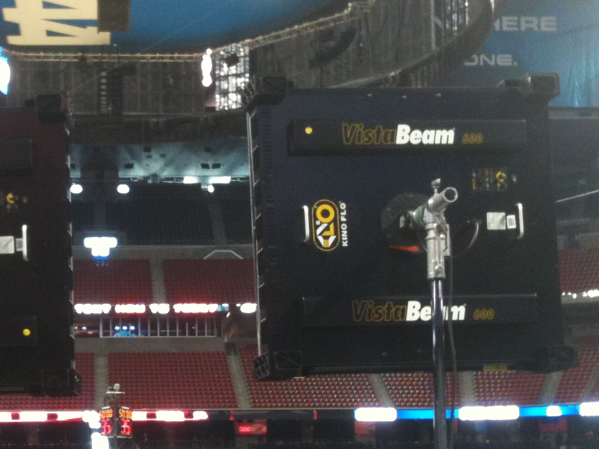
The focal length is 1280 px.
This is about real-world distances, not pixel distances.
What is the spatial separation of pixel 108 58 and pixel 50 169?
13.2m

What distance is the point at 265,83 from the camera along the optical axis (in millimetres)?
6841

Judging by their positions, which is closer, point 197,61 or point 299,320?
point 299,320

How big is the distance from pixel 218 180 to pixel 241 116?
37.2 ft

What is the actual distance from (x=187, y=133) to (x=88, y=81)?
3.58 metres

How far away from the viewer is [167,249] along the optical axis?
4463 centimetres

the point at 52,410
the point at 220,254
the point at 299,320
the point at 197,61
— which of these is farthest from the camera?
the point at 220,254

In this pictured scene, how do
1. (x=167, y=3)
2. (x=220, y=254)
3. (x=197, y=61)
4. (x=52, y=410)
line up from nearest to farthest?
(x=167, y=3) < (x=197, y=61) < (x=52, y=410) < (x=220, y=254)

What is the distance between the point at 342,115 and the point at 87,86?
19.5 metres

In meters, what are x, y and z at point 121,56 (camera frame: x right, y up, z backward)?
(-2.63, 2.49, -19.00)

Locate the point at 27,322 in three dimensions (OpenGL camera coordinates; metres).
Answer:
(-1.42, -0.51, -6.59)

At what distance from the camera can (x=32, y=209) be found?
6677 millimetres

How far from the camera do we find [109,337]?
4300 cm

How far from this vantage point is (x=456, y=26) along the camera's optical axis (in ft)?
67.1

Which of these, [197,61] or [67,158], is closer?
[67,158]

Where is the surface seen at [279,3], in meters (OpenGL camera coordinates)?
(-0.31, 3.27, -19.42)

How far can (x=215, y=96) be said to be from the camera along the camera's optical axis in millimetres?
23260

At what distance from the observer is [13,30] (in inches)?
664

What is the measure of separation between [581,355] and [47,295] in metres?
37.1

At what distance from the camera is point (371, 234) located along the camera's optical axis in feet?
21.9

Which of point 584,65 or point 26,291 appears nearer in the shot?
point 26,291

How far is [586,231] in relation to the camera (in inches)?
1805

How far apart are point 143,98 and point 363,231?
20.6 meters
